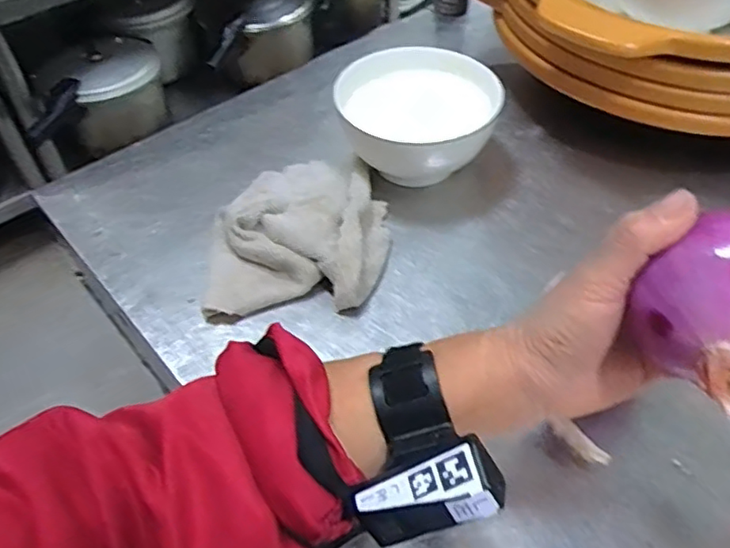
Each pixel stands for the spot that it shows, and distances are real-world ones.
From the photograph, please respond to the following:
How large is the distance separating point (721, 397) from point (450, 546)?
0.567 feet

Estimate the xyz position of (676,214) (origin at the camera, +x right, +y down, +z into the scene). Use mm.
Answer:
(132, -25, 268)

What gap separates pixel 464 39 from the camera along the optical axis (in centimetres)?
75.0

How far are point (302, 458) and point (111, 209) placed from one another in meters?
0.33

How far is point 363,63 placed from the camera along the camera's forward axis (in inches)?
21.45

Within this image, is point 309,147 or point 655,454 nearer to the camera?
point 655,454

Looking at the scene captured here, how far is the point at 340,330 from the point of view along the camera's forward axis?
18.05 inches

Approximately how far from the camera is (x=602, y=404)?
0.33 m

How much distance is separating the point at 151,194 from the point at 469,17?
443mm

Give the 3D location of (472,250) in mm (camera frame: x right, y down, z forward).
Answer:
(86, -19, 504)

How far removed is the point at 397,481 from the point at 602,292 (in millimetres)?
130

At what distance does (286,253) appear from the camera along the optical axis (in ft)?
1.53

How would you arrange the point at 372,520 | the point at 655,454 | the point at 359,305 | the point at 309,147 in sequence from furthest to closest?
the point at 309,147, the point at 359,305, the point at 655,454, the point at 372,520

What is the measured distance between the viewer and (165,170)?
572 millimetres

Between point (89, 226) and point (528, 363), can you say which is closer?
point (528, 363)

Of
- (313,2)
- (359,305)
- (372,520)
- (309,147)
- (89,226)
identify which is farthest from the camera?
(313,2)

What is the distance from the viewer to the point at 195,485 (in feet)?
0.99

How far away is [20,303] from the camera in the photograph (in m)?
1.53

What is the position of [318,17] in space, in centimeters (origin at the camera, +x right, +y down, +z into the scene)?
(-12.8, -70.5, 174.2)

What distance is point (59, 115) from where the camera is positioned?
1402 mm

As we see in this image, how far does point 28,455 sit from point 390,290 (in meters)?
0.26

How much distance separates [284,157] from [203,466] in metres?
0.34

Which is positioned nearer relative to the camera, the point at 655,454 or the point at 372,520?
the point at 372,520
